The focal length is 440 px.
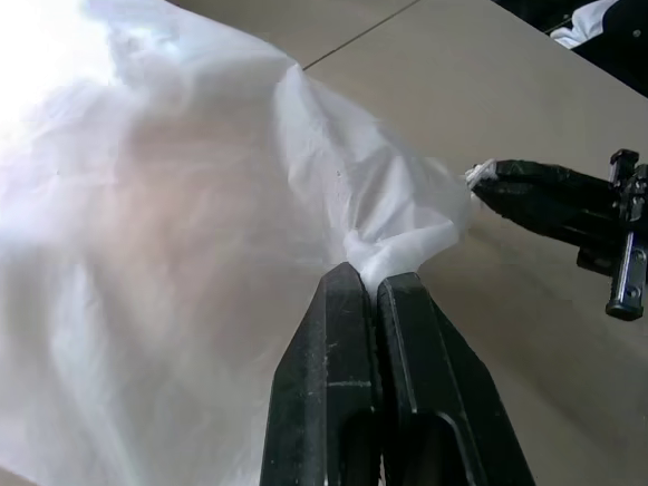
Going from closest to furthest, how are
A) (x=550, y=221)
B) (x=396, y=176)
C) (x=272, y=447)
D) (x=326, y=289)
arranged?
(x=272, y=447) < (x=326, y=289) < (x=396, y=176) < (x=550, y=221)

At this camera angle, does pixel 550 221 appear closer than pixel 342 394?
No

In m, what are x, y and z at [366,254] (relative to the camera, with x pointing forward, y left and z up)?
(0.093, -0.009, -0.003)

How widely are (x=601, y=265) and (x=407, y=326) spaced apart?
8.18 inches

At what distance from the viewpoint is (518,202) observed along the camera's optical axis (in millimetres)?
226

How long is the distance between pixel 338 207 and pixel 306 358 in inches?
2.33

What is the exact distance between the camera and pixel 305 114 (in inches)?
4.77

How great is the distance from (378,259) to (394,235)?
0.043ft

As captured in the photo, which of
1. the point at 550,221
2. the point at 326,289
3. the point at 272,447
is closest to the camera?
the point at 272,447

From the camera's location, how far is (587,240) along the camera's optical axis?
0.722 ft

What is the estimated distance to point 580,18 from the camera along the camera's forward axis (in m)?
0.711

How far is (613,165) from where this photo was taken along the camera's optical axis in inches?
9.24

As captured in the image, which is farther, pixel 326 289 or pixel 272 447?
pixel 326 289

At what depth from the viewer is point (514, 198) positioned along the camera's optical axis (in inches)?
8.89

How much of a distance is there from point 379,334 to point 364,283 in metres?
0.014

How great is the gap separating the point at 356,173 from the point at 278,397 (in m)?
0.072

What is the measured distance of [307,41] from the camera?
0.356 m

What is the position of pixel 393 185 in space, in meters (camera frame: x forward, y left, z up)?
(0.114, -0.018, 0.015)

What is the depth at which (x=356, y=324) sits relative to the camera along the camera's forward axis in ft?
0.227

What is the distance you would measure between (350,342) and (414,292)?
1.8 cm

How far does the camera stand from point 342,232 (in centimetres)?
11.3

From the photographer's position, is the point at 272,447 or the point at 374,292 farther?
the point at 374,292

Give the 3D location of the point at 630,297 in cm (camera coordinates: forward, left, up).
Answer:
(18.6, -13.1, -2.3)
